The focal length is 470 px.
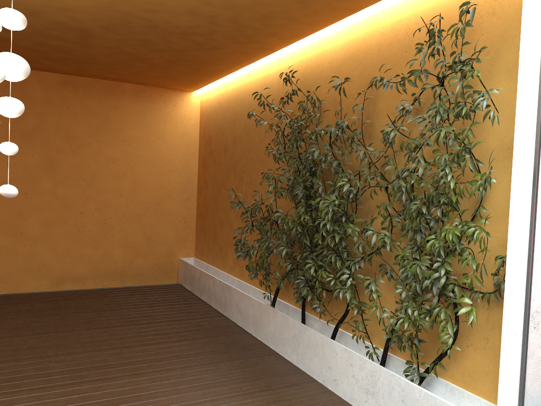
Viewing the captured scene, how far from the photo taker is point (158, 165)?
23.4 ft

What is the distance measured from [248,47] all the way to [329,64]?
0.99 meters

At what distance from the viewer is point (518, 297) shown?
233 centimetres

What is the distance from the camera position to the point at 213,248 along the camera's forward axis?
6728mm

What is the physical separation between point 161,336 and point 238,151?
2.47 metres

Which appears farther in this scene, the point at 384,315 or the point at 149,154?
the point at 149,154

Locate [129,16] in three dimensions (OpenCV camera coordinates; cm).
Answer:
(-121, -160, 402)

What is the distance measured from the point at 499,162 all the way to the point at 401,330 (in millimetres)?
1231

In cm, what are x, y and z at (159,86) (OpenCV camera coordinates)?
(-166, -174, 698)

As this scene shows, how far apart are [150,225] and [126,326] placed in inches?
90.0

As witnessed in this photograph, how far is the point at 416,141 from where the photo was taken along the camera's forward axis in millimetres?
2940

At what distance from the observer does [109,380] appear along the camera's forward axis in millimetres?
3691

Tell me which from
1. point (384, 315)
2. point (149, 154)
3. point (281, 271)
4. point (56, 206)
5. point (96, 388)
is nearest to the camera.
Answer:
point (384, 315)

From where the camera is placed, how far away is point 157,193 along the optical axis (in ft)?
23.4

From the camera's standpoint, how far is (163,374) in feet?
12.6

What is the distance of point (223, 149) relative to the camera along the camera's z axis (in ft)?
21.2

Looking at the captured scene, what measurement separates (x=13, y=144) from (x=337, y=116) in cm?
271

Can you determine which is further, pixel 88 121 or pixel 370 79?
pixel 88 121

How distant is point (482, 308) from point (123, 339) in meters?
3.39

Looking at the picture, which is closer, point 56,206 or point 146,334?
point 146,334

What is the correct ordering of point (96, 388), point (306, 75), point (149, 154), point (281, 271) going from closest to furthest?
point (96, 388), point (306, 75), point (281, 271), point (149, 154)

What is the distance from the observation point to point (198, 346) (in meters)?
4.55

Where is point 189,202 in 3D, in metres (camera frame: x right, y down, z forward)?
(-1.27, 0.00, 7.38)
